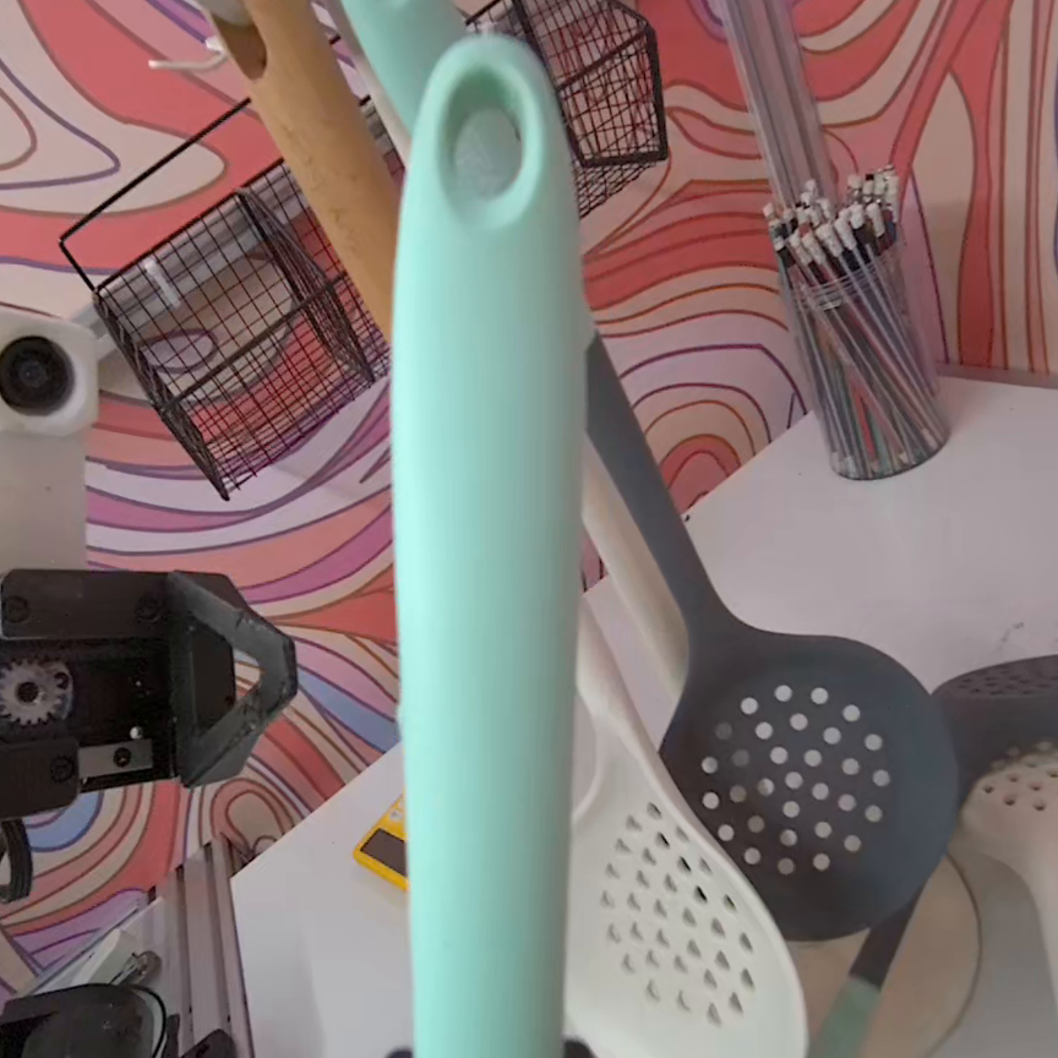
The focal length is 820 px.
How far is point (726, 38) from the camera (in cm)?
67.1
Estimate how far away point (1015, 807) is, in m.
0.340
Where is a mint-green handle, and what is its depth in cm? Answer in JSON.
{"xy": [491, 277], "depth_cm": 6.0}
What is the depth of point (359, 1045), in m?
0.494
